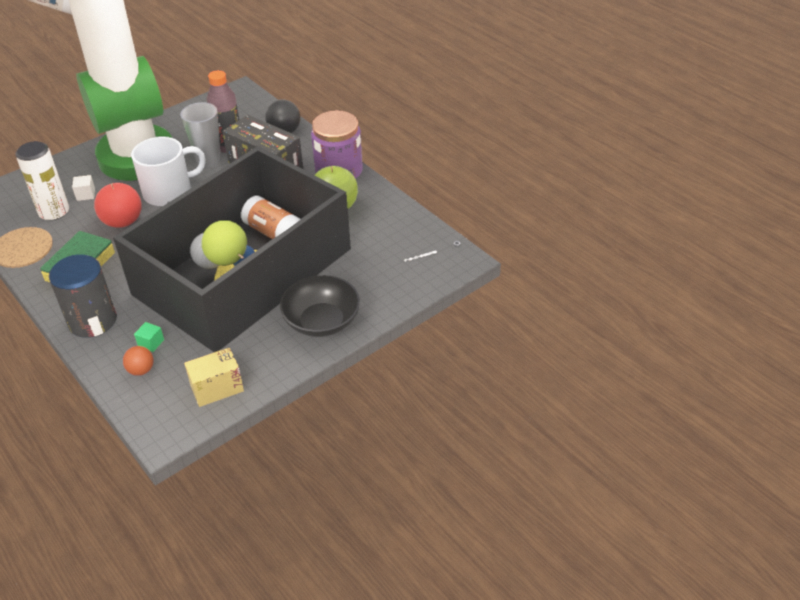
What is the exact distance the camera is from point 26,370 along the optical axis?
249.2 cm

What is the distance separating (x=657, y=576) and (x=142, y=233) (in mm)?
1343

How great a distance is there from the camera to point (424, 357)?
249.6 cm

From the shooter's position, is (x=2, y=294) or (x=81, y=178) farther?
(x=2, y=294)

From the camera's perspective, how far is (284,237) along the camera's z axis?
4.497 feet

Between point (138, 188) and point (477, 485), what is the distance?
1.068 m

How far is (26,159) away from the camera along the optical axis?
1504mm

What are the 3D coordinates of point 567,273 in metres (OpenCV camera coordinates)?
(0.496, -0.078, 2.722)

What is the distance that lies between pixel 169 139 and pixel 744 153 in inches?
86.48

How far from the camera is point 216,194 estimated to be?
149.7cm

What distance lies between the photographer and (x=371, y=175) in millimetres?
1671

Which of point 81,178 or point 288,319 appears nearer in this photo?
point 288,319

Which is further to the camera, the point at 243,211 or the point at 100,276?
the point at 243,211

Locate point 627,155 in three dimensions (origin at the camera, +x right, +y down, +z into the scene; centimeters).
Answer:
(77.6, -49.3, 313.5)

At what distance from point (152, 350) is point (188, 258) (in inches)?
8.08

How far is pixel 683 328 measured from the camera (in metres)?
2.552

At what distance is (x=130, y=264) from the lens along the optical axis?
4.558 feet
